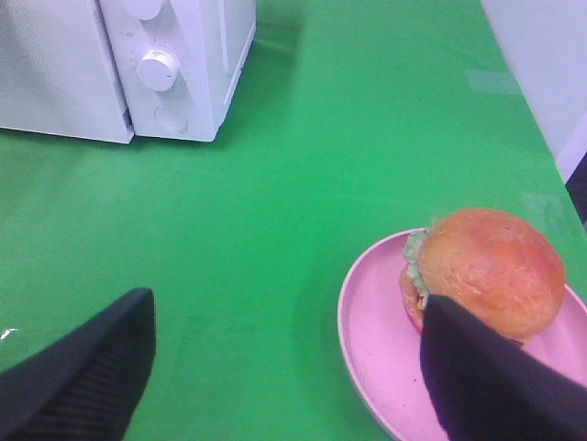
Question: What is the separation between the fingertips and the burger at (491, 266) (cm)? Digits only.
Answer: 22.4

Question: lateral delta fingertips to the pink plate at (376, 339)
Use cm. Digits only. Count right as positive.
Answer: +7.1

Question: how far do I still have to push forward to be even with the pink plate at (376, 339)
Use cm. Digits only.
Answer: 20.3

